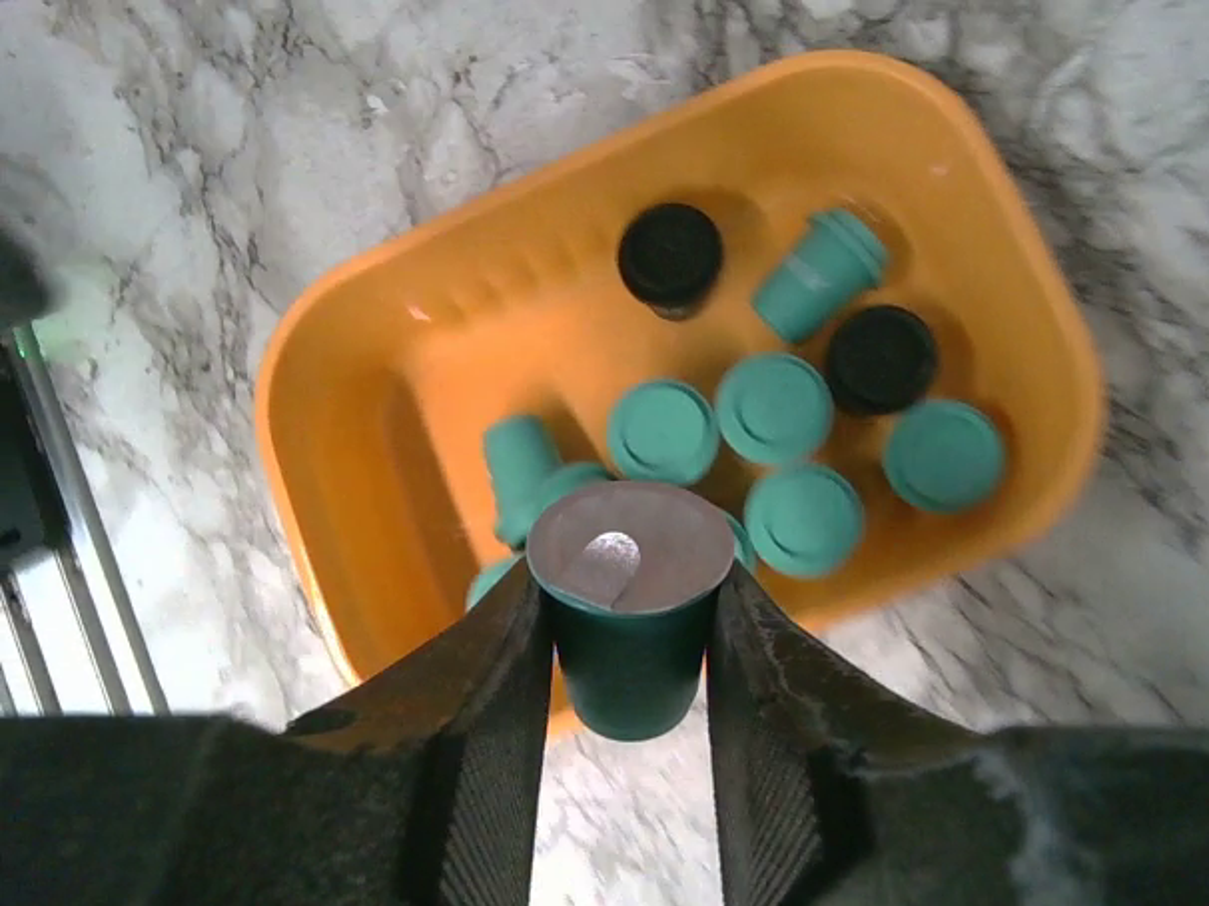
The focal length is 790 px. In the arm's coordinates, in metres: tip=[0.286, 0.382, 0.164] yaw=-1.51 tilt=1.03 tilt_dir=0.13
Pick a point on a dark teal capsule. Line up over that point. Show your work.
Dark teal capsule: at (623, 677)
Where the gripper would land: (613, 578)
Offset right in the image ≈ 0.004 m
Offset up in the image ≈ -0.016 m
Image right, in the arm's axes = (cos(yaw), sin(yaw)) = (cos(-1.51), sin(-1.51)) = (0.061, -0.998)
Image up, in the arm's axes = (-sin(yaw), cos(yaw)) = (0.998, 0.061)
Move = offset right × image right + offset up × image up = 0.004 × (0.061, -0.998) + (-0.016) × (0.998, 0.061) = (-0.016, -0.005) m
New position = tip + move = (0.286, 0.382) + (-0.016, -0.005) = (0.270, 0.377) m
Distance to move = √((-0.016)² + (-0.005)²) = 0.017 m
Lined up before the move (within 0.02 m)? 0.017 < 0.02, so yes
